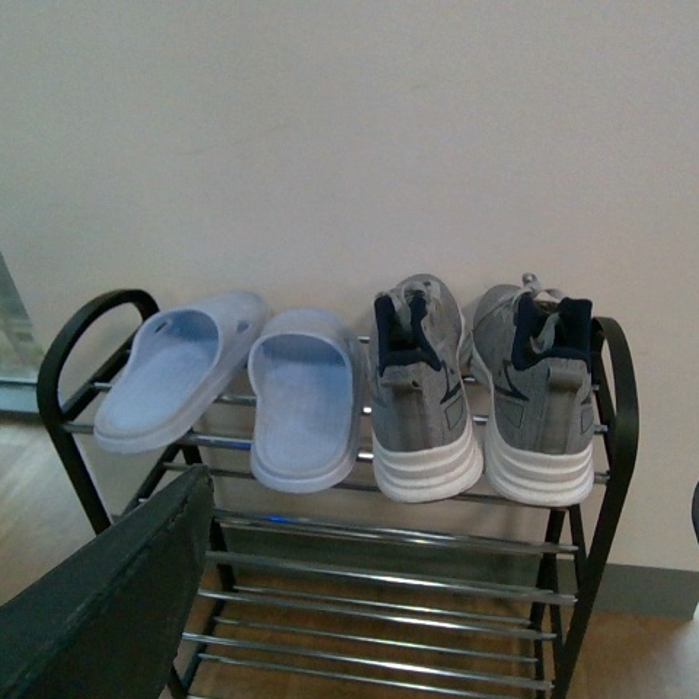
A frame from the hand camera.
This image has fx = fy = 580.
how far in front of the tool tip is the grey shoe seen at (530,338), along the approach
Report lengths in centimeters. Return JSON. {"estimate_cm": 27.7}
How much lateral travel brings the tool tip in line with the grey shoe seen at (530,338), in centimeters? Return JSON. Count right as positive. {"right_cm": 7.7}
